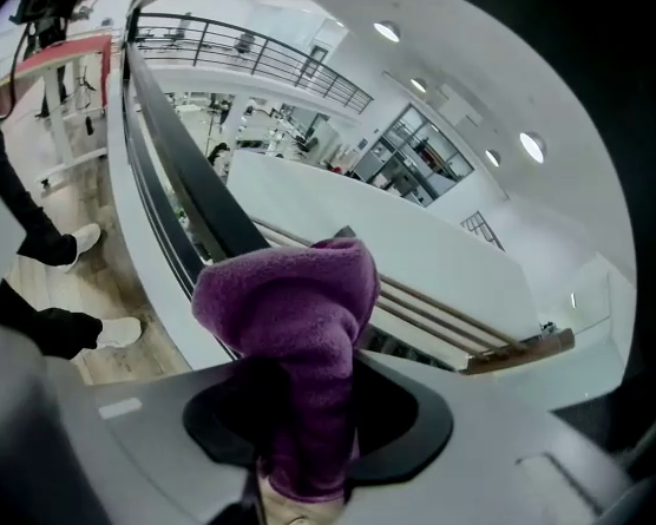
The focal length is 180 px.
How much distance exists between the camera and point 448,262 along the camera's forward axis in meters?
1.333

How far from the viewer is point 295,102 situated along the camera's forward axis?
3573 millimetres

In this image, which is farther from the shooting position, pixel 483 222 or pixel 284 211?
pixel 483 222

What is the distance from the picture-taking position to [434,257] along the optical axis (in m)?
1.390

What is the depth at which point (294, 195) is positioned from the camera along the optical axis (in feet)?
6.498

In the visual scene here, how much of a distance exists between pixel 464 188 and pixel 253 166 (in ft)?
22.355

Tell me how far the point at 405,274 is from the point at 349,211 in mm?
793

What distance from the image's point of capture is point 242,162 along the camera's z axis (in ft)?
7.472

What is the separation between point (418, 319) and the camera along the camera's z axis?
165.0cm

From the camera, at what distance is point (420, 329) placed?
166.9 centimetres

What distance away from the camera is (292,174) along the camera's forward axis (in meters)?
1.894

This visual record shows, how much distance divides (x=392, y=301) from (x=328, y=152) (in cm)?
770.5

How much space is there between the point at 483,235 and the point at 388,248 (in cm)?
417.8

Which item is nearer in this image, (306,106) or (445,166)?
(306,106)

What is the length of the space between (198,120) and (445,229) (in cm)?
787.7

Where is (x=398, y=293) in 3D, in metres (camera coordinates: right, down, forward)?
(0.695, 0.301, 1.682)

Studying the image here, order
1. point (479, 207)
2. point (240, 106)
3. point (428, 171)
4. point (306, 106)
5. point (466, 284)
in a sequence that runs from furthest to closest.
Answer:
point (428, 171)
point (479, 207)
point (306, 106)
point (240, 106)
point (466, 284)

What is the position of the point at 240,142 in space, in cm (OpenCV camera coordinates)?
(-232.8, -325.3, 391.9)

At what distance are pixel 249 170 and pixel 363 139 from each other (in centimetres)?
611.0

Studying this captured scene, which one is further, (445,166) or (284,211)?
(445,166)

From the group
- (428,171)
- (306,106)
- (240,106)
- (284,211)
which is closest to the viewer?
(284,211)

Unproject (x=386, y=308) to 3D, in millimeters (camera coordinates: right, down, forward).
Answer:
(624, 489, 1816)

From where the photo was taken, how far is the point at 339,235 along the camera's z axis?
170.9cm
